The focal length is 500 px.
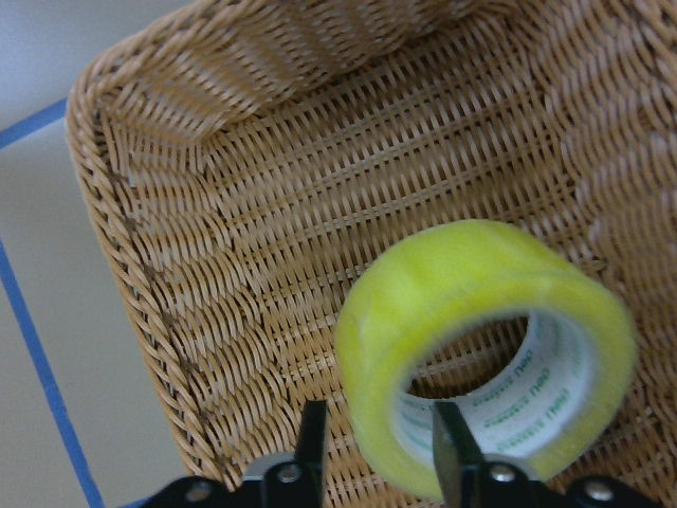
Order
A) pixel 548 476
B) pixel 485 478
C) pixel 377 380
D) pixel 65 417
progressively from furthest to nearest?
pixel 65 417
pixel 548 476
pixel 377 380
pixel 485 478

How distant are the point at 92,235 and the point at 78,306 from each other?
0.045 metres

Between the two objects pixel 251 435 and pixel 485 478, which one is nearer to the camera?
pixel 485 478

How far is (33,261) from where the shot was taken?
0.297m

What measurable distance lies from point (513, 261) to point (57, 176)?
0.256 m

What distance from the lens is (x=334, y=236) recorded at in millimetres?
258

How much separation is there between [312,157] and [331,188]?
19 mm

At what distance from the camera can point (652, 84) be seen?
0.192m

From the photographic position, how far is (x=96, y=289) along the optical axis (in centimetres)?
29.4

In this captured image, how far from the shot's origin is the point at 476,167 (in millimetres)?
245

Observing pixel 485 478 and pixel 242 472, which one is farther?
pixel 242 472

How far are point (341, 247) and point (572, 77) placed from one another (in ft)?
0.441

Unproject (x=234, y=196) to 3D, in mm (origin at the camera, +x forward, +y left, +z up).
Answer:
(261, 60, 30)

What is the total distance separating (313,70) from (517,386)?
182 mm

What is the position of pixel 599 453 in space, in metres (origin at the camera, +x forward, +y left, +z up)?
(0.240, -0.122, -0.098)

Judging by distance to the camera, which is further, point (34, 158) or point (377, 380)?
point (34, 158)

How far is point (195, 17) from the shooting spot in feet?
0.603

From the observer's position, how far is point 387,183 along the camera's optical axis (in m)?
0.252

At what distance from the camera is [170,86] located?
212 mm

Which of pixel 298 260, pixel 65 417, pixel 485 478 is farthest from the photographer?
pixel 65 417

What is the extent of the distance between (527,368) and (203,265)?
16.6cm

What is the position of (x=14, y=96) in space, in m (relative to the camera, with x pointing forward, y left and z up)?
(0.284, 0.192, 0.090)

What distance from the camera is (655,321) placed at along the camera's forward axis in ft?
0.734
